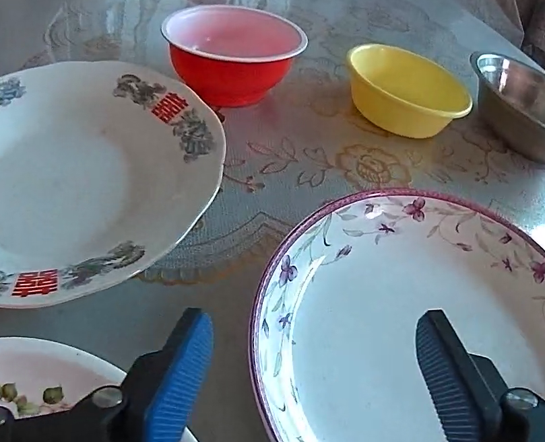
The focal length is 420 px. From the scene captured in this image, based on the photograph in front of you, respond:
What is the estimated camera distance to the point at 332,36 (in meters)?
0.461

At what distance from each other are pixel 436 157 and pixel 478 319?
158 millimetres

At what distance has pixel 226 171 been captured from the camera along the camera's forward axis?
26.8cm

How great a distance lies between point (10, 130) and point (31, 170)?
0.040 meters

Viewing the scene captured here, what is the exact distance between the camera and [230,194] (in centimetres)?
25.3

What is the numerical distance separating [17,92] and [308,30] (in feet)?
1.124

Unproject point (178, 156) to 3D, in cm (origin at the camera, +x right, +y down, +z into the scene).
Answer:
(-5.4, -3.7, 23.2)

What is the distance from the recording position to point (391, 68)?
364 millimetres

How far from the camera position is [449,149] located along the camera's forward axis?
0.335 metres

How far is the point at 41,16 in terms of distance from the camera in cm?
40.0

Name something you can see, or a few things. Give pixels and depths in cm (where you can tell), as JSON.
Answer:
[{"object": "yellow bowl", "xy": [407, 90]}, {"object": "red bowl", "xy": [236, 60], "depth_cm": 26.5}, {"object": "steel bowl", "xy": [535, 107]}, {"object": "large purple-rimmed floral plate", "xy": [372, 353], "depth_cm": 18.9}]

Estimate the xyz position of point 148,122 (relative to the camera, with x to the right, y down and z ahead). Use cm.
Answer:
(-8.1, -6.2, 25.4)

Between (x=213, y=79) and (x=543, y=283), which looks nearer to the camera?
(x=543, y=283)

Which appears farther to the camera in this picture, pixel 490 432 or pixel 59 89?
pixel 59 89

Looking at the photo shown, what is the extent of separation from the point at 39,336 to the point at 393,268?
0.624 feet

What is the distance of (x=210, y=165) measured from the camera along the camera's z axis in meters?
0.216

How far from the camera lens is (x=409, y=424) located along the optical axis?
0.544 ft

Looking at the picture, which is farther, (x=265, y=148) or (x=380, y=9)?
(x=380, y=9)
